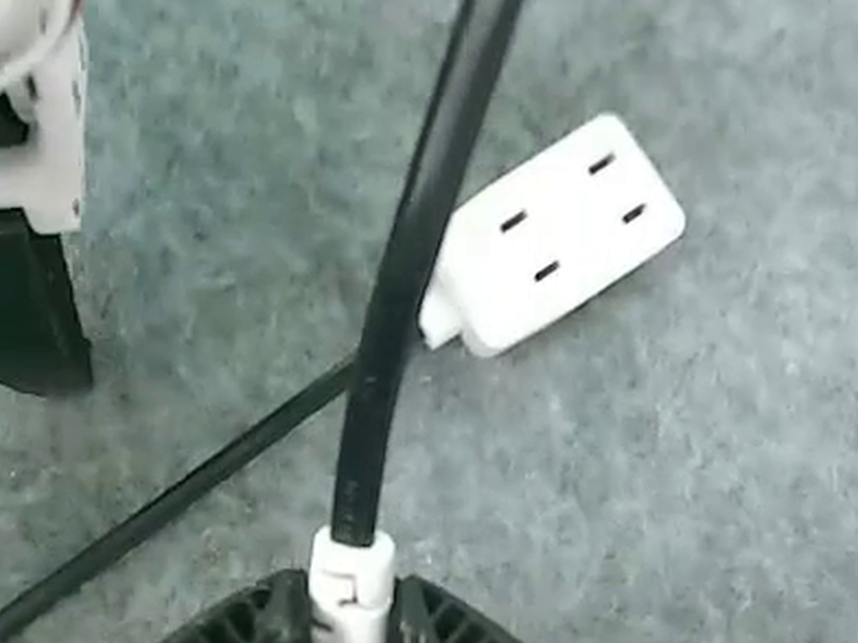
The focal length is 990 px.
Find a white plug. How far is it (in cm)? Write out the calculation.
Position in the image: (559, 228)
Edge pixels: (495, 184), (575, 306)
Apparent size = √((575 - 495)² + (306 - 184)²) = 146 px
Actual size ≈ 3.0 cm
Depth = focal length × actual size / apparent size = 990 × 3.0 / 146 = 20.3 cm
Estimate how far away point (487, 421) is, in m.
0.218
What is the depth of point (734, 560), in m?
0.220
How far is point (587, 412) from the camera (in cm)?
22.0
